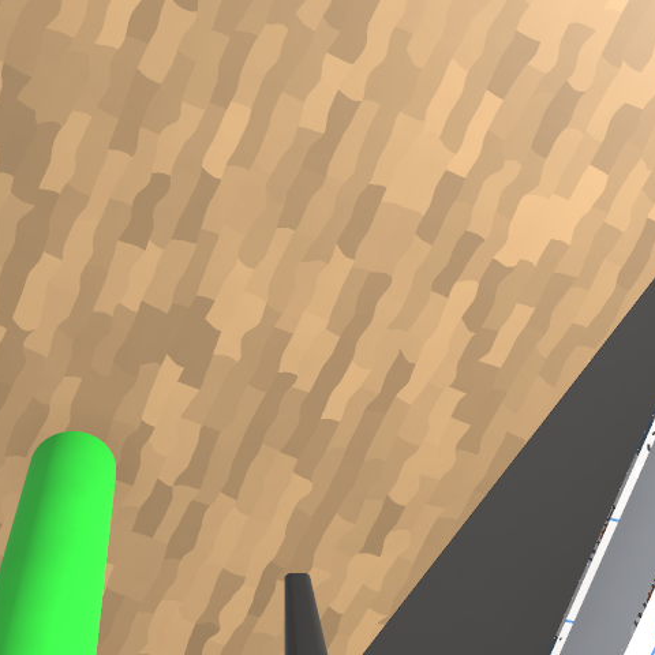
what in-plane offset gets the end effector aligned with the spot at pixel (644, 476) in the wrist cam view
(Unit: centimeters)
The end effector points straight at the spot at pixel (644, 476) after shifting 8.4 cm right and 0.8 cm up.
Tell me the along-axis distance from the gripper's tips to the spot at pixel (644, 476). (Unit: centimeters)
The forward offset of the spot at pixel (644, 476) from the gripper's fingertips along the gripper's axis is 2.1 cm.
